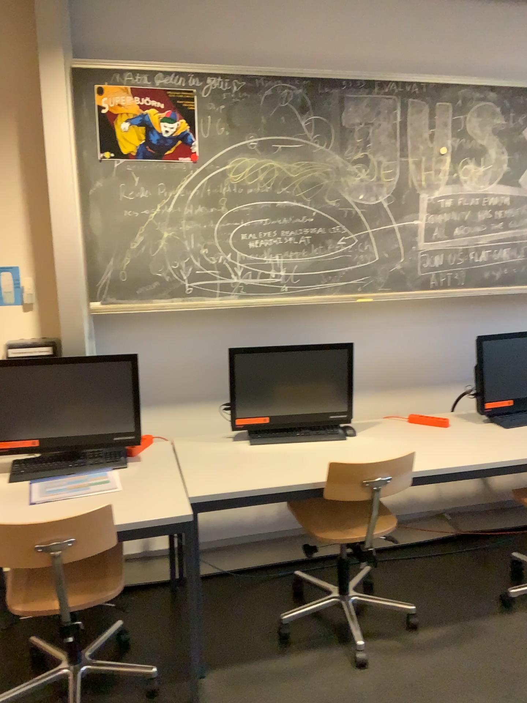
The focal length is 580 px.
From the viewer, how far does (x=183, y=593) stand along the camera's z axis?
2082 millimetres

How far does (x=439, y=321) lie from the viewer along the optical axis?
324cm

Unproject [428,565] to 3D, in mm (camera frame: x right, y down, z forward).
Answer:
(828, 1107, 2914)

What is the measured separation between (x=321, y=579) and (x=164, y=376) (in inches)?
48.0

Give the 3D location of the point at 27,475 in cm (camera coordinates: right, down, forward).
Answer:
(-92, 51, 229)

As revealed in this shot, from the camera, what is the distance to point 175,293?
2629 mm

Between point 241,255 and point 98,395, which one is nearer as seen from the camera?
point 98,395

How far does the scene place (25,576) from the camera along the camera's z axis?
2105 mm

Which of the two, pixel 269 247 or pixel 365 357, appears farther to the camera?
pixel 365 357

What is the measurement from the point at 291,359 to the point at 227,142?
1.01m

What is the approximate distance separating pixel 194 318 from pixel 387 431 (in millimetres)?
1082

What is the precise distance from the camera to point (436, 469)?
2.35 metres

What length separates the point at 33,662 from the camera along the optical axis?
2.26 m

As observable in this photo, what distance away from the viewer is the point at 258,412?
2.68 meters

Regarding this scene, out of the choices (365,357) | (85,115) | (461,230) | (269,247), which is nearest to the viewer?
(85,115)

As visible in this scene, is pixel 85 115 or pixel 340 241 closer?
pixel 85 115

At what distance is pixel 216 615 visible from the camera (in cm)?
257

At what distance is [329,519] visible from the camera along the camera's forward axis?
7.87 ft

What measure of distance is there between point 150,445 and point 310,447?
71 cm

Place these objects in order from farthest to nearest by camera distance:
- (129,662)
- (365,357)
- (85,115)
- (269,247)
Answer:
(365,357) → (269,247) → (85,115) → (129,662)

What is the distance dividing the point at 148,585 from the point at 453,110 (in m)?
2.71

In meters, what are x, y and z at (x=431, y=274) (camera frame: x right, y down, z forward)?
(0.84, -0.34, 2.91)

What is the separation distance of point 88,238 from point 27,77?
2.61 feet
